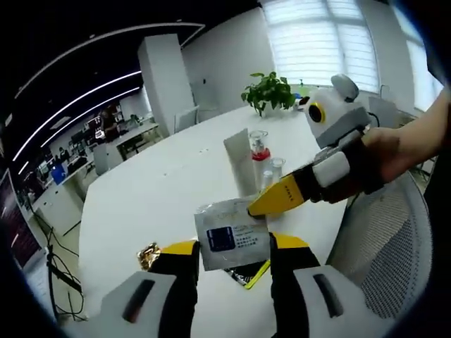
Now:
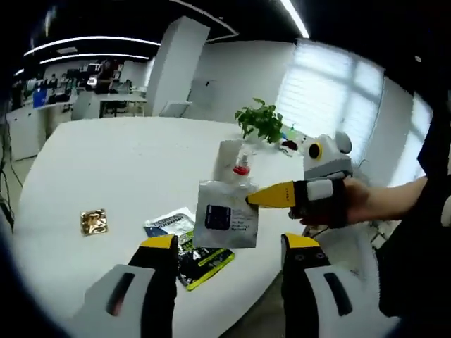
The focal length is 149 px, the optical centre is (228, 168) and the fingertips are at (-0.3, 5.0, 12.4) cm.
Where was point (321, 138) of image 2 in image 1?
[318, 96]
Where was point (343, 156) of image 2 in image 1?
[351, 107]
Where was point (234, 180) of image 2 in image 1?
[256, 169]
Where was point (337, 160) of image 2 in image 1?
[345, 116]
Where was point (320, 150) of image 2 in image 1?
[321, 111]
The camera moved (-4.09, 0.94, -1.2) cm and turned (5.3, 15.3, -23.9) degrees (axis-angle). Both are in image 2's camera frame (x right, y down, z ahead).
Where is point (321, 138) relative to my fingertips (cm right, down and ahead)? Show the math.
Match in image 1: (318, 96)
Lens distortion: too large to triangulate
Depth ~ 19.6 cm
Right of the camera ~ 14.4 cm
Down from the camera ~ -4.7 cm
Offset = (right, down, depth) - fingertips = (14.4, -4.7, 19.6) - (-0.3, 5.0, 12.4) = (14.7, -9.7, 7.2) cm
If I closed now, would that point be between the fingertips? no
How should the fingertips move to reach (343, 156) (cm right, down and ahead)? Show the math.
Match in image 1: (351, 107)
Lens distortion: too large to triangulate
Depth ~ 17.3 cm
Right of the camera ~ 17.0 cm
Down from the camera ~ -1.8 cm
Offset = (right, down, depth) - fingertips = (17.0, -1.8, 17.3) - (-0.3, 5.0, 12.4) = (17.3, -6.8, 4.9) cm
If I closed now, would that point be between the fingertips? no
